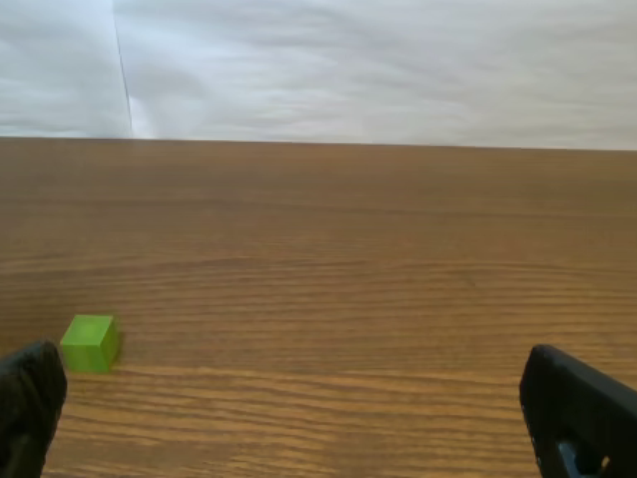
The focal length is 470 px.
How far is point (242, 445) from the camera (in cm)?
26.9
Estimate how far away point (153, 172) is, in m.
0.56
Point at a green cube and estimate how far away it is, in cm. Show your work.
Pixel: (89, 344)
Endpoints: (60, 343), (119, 343)
Size in the image = 119 - 60 = 59 px
Real size ≈ 3.7 cm
Distance = focal length · real size / size in the image = 470 · 3.7 / 59 = 29.5 cm
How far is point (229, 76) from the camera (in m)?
0.60
